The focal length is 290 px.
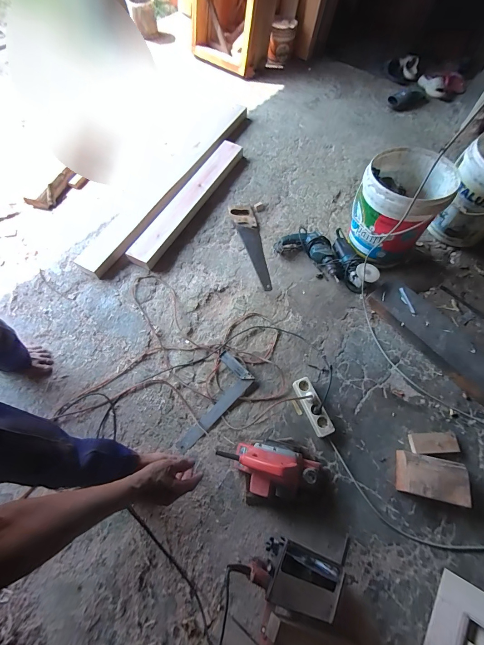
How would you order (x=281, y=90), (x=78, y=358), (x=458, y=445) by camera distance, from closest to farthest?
(x=458, y=445) < (x=78, y=358) < (x=281, y=90)

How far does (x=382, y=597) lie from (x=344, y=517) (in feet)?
0.664

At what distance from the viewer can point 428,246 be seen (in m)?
1.347

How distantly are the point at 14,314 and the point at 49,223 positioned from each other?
0.529 metres

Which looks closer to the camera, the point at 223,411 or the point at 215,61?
the point at 223,411

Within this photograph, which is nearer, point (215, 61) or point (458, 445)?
point (458, 445)

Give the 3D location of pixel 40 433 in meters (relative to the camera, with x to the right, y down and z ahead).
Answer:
(-0.377, 0.208, 0.541)

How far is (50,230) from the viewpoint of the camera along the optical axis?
4.664ft

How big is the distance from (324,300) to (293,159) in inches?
36.00

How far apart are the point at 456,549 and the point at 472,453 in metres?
0.291

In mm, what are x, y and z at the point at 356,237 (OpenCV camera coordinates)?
(481, -357, 1215)

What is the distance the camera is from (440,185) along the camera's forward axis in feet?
3.598

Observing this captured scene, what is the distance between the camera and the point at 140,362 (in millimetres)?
1116

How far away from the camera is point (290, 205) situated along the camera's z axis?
1486mm

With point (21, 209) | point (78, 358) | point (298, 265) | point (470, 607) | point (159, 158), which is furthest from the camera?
point (159, 158)

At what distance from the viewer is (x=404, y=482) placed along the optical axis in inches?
35.05

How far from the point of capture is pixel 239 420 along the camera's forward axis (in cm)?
101.4

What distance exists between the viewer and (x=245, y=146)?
65.81 inches

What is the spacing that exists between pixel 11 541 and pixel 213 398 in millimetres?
730

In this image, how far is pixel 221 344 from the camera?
1136mm

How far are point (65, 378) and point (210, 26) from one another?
2.396 metres

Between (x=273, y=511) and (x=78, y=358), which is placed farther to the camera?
(x=78, y=358)

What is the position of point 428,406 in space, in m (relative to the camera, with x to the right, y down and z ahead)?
(0.662, 0.297, 1.027)
